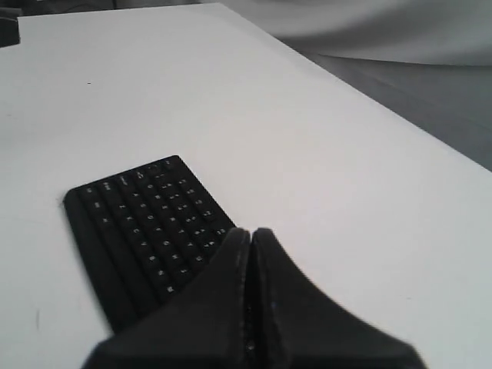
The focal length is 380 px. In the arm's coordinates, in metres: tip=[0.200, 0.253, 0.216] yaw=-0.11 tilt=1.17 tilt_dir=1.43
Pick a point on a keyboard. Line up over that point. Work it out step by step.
Keyboard: at (147, 223)
Spot straight below the gripper: below the picture
Error right in the picture ≈ -0.081 m
Error up in the picture ≈ 0.185 m
Picture right, in the arm's axes = (cos(yaw), sin(yaw)) = (cos(-0.11), sin(-0.11)) = (0.994, -0.110)
Picture up, in the arm's axes = (-sin(yaw), cos(yaw)) = (0.110, 0.994)
Move = error right * picture right + error up * picture up = -0.081 * (0.994, -0.110) + 0.185 * (0.110, 0.994) = (-0.060, 0.193) m
New position = tip + move = (0.200, 0.253) + (-0.060, 0.193) = (0.140, 0.446) m
Length of the move = sqrt((-0.060)^2 + 0.193^2) = 0.202 m
Lined up before the move (within 0.02 m)? 0.202 >= 0.02, so no
